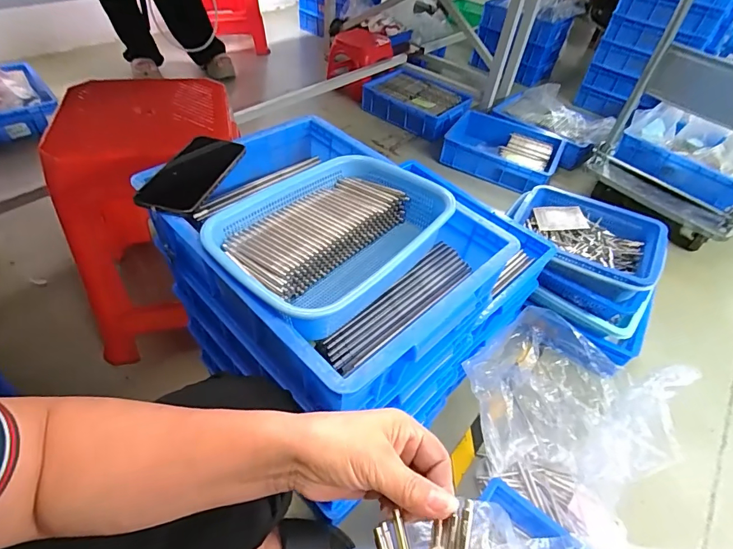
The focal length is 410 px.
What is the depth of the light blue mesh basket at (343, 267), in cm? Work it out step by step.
Opposite edges: (255, 296), (403, 169)
Actual span ≈ 24.5 cm
Span in the image = sqrt((403 - 255)^2 + (296 - 169)^2) = 195 px
Depth = focal length * actual span / span in the image = 410 * 24.5 / 195 = 51.5 cm
